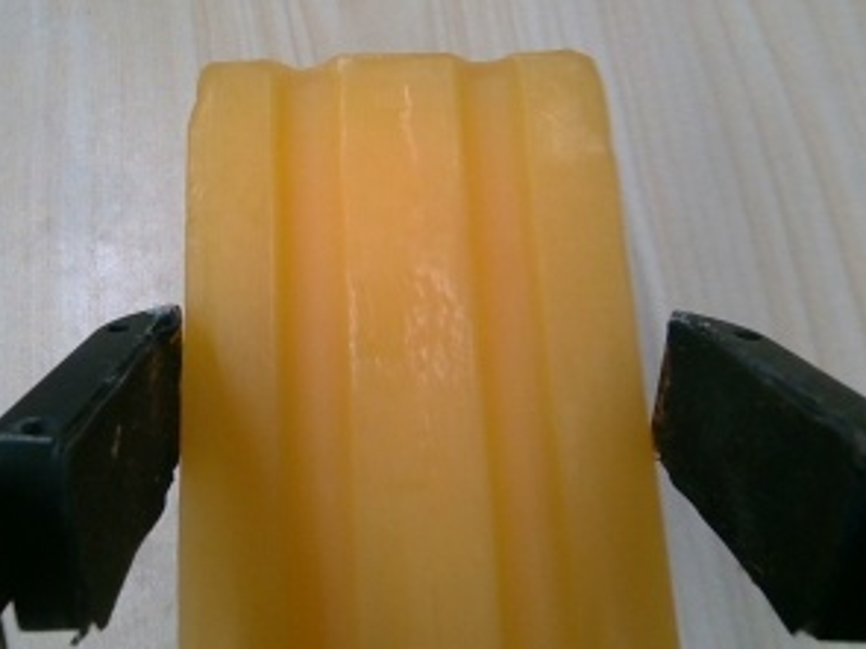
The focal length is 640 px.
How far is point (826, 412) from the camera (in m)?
0.066
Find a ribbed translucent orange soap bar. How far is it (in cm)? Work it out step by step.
Position in the image: (421, 512)
Opposite edges: (186, 350), (635, 350)
Size in pixels = 635 − 186 = 449 px
True size ≈ 6.8 cm
Depth = focal length × true size ÷ size in pixels = 640 × 6.8 ÷ 449 = 9.7 cm
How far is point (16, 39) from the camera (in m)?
0.210
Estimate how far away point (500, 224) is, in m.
0.102
